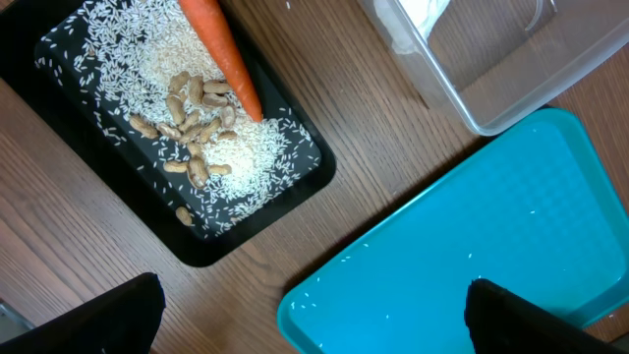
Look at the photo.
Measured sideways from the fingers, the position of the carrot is 8.2 centimetres to the left.
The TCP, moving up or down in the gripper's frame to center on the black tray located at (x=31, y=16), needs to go 7.7 centimetres up.
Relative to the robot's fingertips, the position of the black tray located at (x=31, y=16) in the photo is higher.
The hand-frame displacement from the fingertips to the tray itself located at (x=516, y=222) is 24.6 centimetres to the right, 14.7 centimetres down and 25.3 centimetres forward.
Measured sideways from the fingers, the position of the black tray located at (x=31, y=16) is 24.4 centimetres to the left.
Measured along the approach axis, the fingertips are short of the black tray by 23.5 centimetres.
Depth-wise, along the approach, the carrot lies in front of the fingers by 23.3 centimetres.
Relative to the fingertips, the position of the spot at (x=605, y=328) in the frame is lower.
